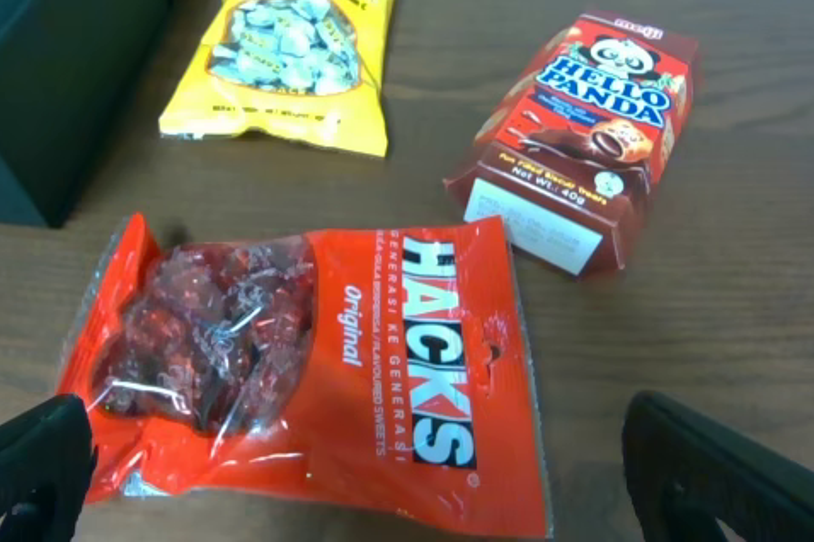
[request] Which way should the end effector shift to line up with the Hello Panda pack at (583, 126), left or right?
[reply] I'd say right.
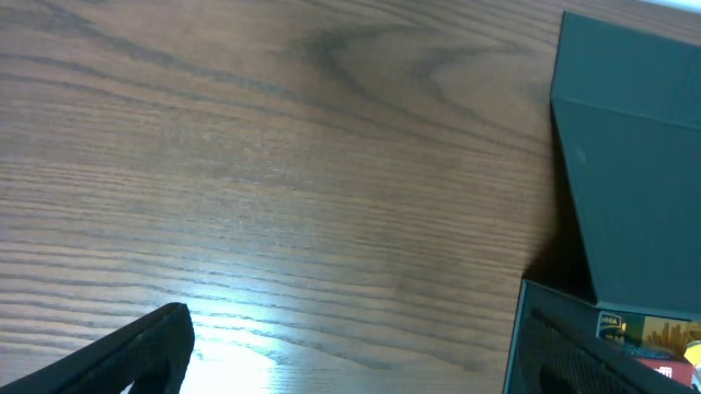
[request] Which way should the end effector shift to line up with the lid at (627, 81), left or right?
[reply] I'd say right.
